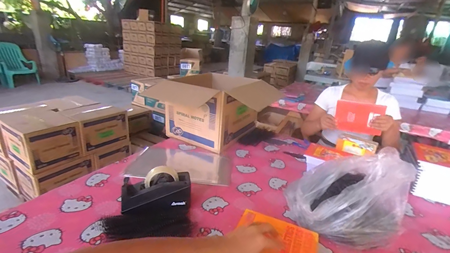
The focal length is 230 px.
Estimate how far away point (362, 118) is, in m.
1.082
